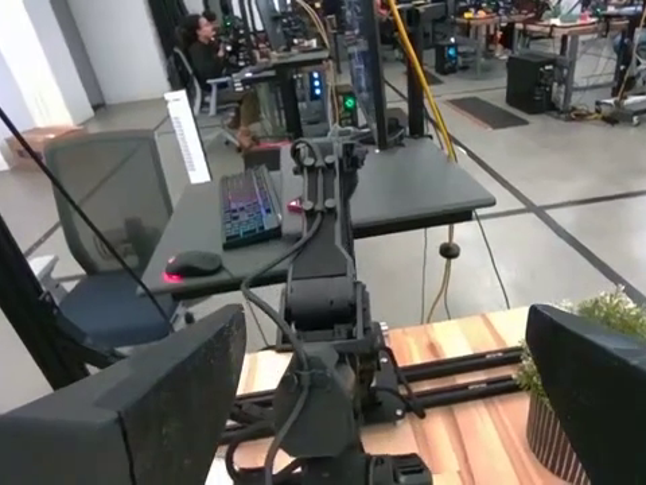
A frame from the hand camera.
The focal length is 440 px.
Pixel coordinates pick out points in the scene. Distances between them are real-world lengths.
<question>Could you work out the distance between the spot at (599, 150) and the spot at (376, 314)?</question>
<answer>283 centimeters</answer>
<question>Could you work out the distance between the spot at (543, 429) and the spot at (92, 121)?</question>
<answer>584 centimeters</answer>
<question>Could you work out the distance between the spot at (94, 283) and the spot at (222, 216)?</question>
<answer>99 centimeters</answer>
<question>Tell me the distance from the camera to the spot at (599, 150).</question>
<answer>362 centimeters</answer>
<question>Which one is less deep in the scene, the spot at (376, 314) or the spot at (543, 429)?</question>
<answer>the spot at (543, 429)</answer>
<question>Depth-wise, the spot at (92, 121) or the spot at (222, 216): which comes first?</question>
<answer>the spot at (222, 216)</answer>
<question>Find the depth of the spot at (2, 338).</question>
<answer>233 centimeters</answer>
